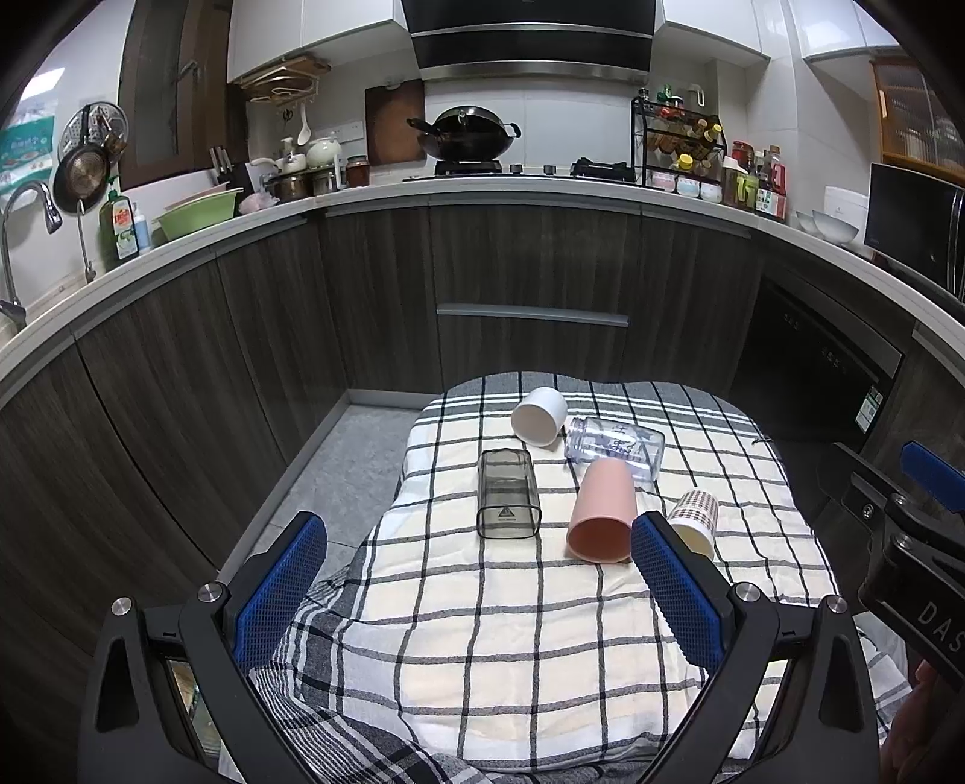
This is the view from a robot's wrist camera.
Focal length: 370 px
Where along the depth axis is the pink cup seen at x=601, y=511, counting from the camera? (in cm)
33.9
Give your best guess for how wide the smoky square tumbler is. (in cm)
7.6
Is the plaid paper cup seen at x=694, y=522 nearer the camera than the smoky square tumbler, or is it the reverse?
plaid paper cup
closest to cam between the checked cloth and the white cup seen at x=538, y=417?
checked cloth
